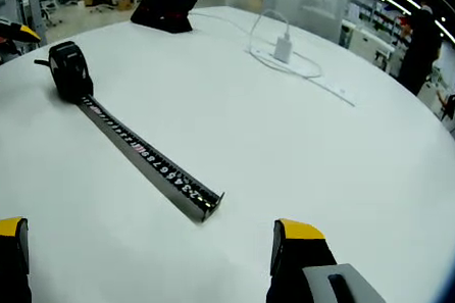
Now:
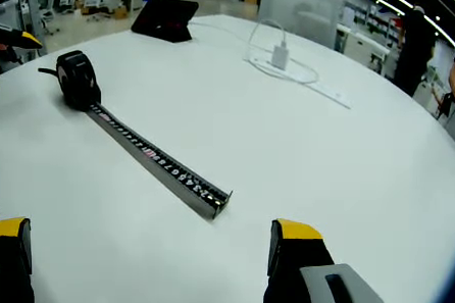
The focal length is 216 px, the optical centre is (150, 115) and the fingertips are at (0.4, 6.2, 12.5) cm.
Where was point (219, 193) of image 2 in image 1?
[210, 195]
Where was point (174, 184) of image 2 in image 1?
[163, 182]
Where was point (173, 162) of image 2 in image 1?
[163, 159]
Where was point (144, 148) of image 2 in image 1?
[133, 143]
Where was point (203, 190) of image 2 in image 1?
[193, 190]
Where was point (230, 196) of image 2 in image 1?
[221, 198]
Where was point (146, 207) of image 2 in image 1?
[132, 206]
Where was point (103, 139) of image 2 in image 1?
[94, 133]
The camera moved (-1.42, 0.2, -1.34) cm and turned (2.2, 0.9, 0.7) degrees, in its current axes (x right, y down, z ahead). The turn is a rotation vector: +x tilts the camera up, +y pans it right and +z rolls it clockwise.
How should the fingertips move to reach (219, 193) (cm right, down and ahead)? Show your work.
In image 1: (210, 195)
Lens distortion: too large to triangulate
Depth: about 18.6 cm
Right of the camera: about 6.5 cm
Down from the camera: about 7.3 cm
Offset = (right, down, depth) - fingertips = (6.5, 7.3, 18.6) - (0.4, 6.2, 12.5) = (6.1, 1.1, 6.1) cm
Is that point where the fingertips would close? no
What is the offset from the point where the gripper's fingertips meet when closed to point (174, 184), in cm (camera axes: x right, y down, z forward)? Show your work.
In image 1: (163, 182)
Lens distortion: too large to triangulate
Depth: about 20.7 cm
Right of the camera: about 2.4 cm
Down from the camera: about 6.9 cm
Offset = (right, down, depth) - fingertips = (2.4, 6.9, 20.7) - (0.4, 6.2, 12.5) = (2.0, 0.7, 8.2) cm
Is that point where the fingertips would close? no
